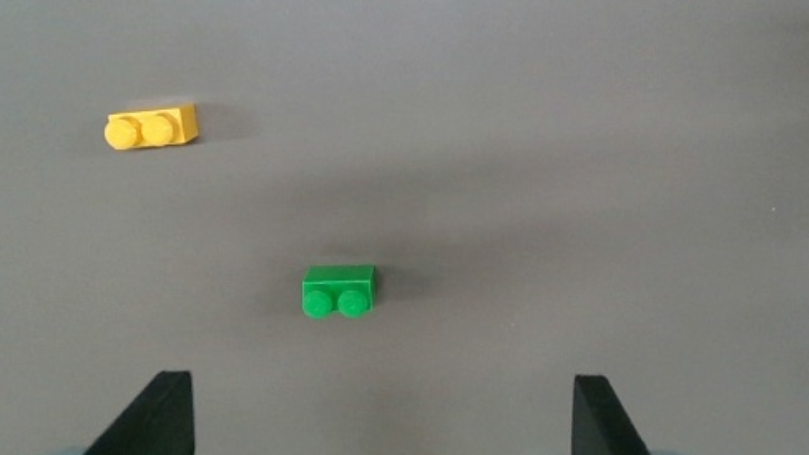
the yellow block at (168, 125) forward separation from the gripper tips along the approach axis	37.9 centimetres.
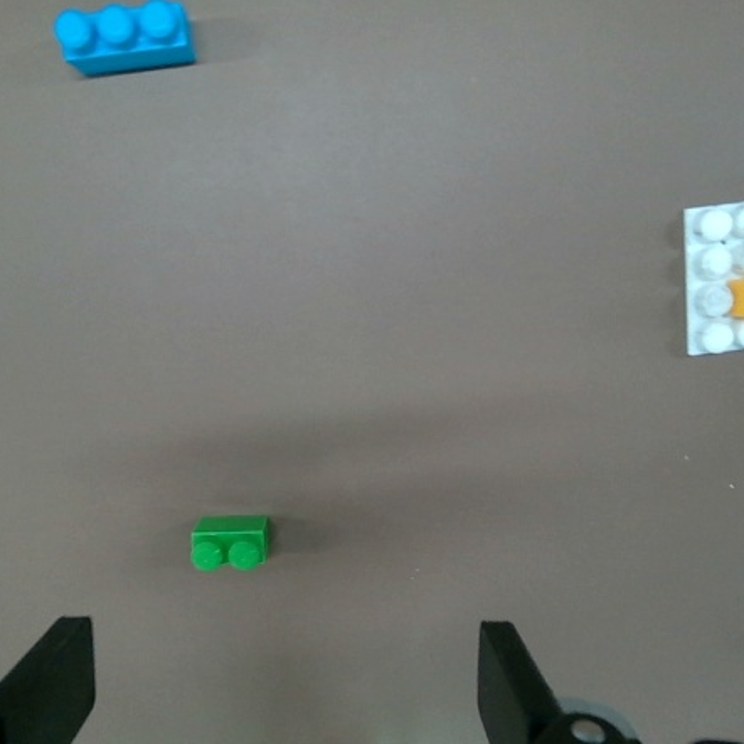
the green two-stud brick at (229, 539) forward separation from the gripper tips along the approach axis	38.5 centimetres.
